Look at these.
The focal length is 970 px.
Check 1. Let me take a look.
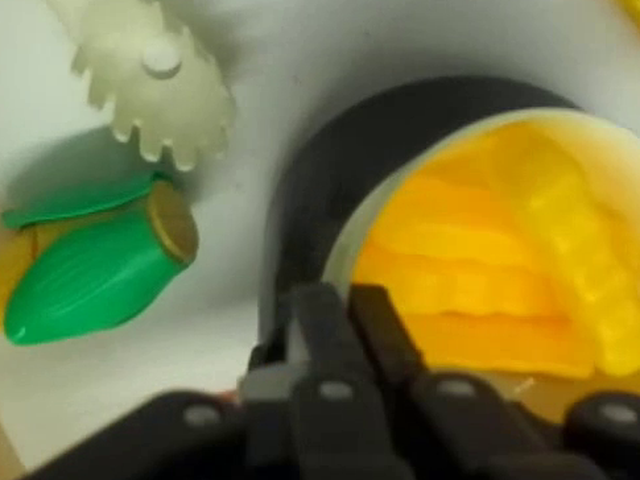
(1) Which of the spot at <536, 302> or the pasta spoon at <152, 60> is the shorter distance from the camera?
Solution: the spot at <536, 302>
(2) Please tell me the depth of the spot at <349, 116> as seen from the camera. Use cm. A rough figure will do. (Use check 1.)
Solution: 29 cm
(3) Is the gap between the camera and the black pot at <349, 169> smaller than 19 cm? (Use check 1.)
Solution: no
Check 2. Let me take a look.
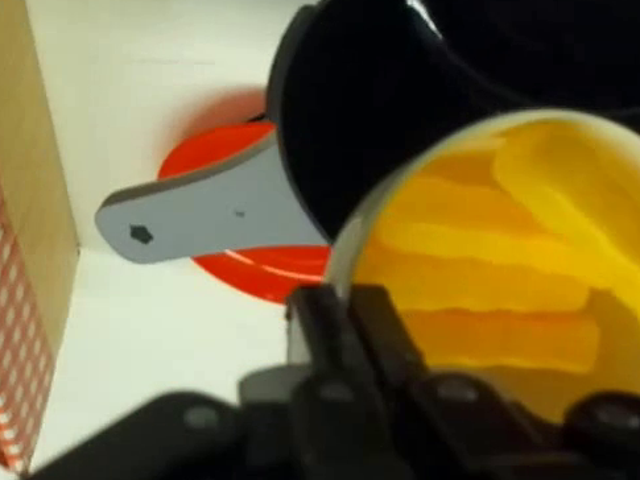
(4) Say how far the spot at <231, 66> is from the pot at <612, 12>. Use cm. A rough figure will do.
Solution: 12 cm
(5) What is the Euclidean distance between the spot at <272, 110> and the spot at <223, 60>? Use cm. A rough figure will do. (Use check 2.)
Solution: 12 cm
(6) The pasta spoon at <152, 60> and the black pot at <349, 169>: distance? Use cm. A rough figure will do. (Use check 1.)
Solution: 6 cm
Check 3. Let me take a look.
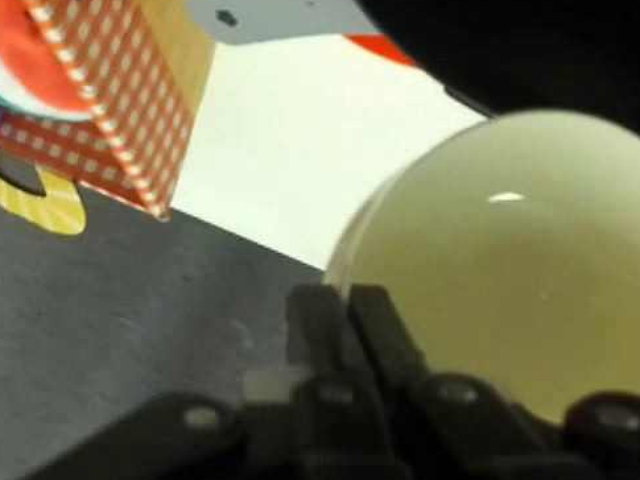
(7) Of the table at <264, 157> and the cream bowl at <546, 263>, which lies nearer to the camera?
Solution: the cream bowl
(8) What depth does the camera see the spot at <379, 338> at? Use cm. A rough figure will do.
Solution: 15 cm
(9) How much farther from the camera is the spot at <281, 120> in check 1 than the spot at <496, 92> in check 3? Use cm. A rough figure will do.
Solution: 5 cm
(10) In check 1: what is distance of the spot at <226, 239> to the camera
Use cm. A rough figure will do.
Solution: 32 cm
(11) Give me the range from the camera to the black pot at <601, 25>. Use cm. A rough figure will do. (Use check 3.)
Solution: 25 cm
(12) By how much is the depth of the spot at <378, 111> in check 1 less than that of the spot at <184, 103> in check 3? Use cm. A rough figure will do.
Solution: 11 cm
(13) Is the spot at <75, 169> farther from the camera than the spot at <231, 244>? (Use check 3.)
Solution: no
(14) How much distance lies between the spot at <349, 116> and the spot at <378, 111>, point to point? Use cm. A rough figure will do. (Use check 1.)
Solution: 1 cm
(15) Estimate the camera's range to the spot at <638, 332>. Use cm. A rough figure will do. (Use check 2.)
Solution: 19 cm
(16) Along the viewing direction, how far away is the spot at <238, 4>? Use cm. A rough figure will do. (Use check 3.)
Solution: 27 cm
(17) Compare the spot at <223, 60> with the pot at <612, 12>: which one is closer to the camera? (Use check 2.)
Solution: the pot at <612, 12>
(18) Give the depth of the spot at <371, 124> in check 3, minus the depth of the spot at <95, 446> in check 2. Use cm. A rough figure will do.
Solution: 35 cm
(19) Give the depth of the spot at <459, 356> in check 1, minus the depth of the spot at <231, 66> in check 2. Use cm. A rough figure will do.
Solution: -12 cm
